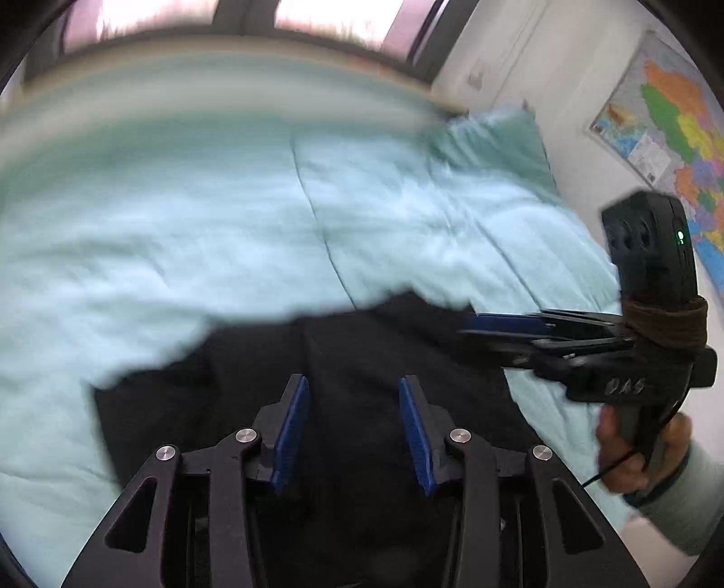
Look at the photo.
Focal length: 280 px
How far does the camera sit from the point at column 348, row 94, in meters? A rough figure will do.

Approximately 0.53 m

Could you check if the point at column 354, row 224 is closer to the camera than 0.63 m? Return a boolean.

True

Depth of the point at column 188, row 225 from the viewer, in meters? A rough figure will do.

Approximately 0.33 m

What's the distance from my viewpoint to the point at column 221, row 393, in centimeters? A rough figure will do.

Approximately 21 cm

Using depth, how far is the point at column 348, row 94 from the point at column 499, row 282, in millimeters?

Approximately 546 mm

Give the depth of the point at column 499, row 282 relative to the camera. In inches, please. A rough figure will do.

Approximately 19 in

